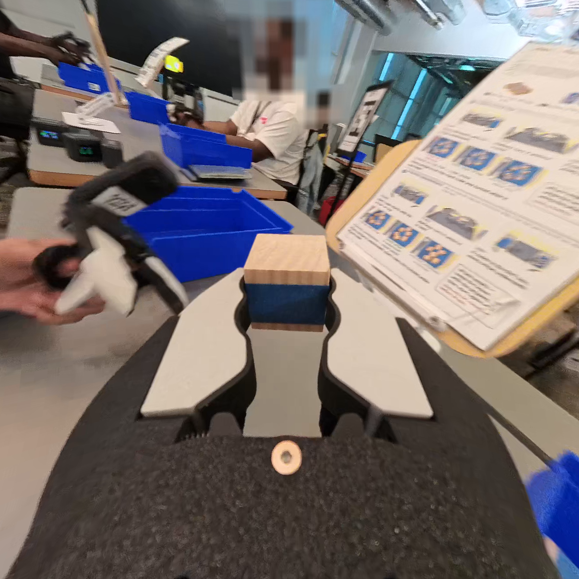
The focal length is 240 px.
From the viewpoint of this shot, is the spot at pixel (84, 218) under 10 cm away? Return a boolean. False
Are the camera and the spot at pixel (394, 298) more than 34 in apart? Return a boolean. False
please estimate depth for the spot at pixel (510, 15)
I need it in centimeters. 332
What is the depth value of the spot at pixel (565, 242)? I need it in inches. 11
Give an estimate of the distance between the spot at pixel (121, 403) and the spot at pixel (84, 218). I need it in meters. 0.23
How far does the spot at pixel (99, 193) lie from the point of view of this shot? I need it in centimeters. 25
